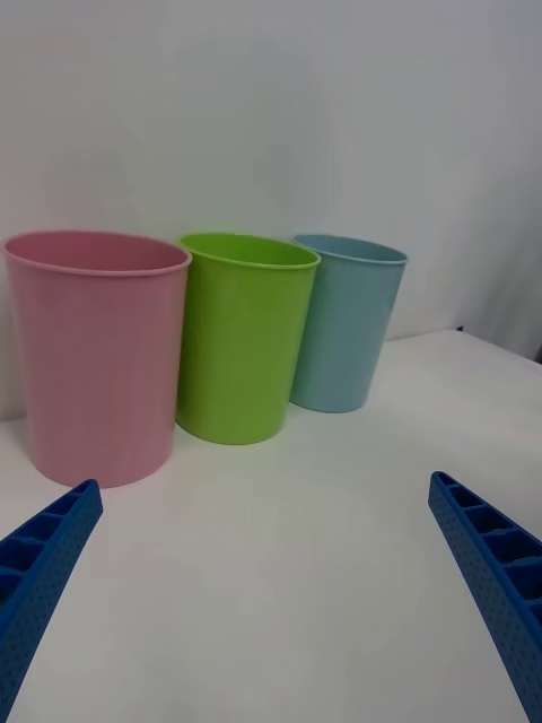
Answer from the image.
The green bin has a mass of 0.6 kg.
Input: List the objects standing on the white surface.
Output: pink bin, green bin, light blue bin
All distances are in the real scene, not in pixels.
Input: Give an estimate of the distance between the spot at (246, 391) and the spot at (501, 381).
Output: 55 cm
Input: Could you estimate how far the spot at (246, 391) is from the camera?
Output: 51 cm
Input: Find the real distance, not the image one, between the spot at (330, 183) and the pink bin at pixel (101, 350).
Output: 45 cm
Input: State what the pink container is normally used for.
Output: It is normally used for holding trash or other small items.
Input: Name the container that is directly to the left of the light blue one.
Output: the green bin
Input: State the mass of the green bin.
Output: The green bin has a mass of 0.6 kg.
